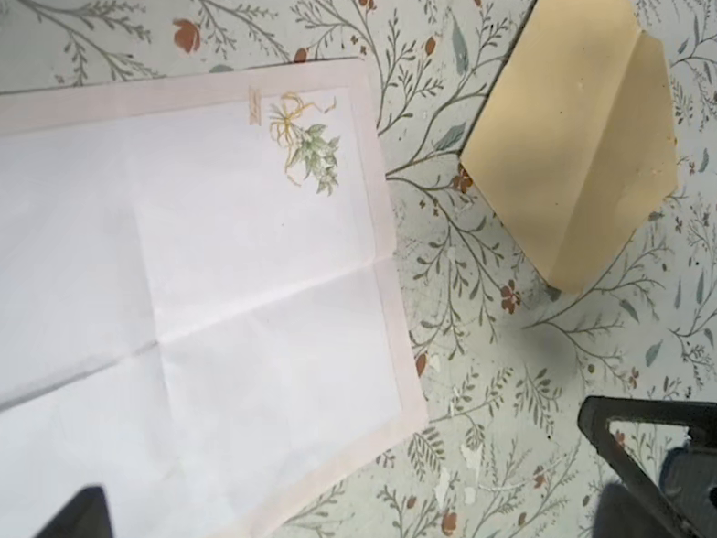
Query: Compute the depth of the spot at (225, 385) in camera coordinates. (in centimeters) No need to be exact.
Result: 24
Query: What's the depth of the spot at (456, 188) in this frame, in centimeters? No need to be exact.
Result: 33
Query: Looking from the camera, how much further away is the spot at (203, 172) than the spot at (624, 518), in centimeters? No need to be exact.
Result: 14
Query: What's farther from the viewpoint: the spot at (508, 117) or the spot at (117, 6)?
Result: spot at (508, 117)
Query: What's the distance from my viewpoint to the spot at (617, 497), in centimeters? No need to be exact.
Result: 10
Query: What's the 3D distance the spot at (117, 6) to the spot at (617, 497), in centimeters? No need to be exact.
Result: 20
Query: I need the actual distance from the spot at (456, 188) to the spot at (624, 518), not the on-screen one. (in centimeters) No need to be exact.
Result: 25
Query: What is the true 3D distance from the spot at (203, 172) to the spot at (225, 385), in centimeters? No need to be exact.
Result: 8
